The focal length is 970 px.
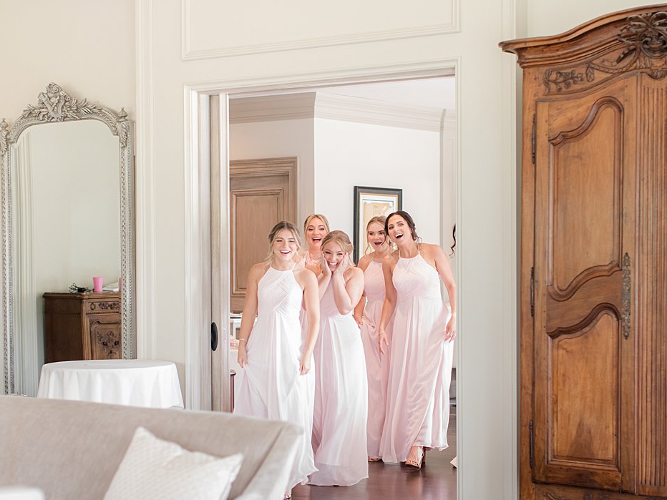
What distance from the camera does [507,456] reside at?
4797 mm

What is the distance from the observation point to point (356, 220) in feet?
32.4

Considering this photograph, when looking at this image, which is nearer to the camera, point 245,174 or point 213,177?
point 213,177

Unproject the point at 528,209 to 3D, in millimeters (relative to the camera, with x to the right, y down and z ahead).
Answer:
(885, -185, 4381)

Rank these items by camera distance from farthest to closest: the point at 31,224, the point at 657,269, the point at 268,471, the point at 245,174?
the point at 245,174 > the point at 31,224 > the point at 657,269 > the point at 268,471

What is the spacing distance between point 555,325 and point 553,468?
639mm

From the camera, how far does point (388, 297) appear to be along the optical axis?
6956mm

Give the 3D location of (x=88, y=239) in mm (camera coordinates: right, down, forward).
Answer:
(-1522, -61, 6032)

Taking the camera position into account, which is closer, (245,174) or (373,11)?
(373,11)

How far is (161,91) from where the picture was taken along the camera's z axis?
574cm

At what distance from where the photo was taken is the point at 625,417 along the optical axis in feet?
13.5

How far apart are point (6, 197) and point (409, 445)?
3.13 metres

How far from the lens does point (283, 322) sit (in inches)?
229

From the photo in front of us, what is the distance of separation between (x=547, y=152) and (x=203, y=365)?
244cm

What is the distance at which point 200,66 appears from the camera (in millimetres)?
5633

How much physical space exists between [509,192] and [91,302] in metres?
2.74

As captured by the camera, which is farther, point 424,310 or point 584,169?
point 424,310

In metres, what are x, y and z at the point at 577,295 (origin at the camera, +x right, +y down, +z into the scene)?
(1.08, 0.20, 4.25)

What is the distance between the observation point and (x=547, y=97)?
4363 mm

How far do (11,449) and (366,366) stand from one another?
3.64 meters

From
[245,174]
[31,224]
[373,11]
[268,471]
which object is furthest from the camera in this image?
[245,174]

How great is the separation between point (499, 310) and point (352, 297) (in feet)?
6.42

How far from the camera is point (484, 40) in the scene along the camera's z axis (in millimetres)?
4888
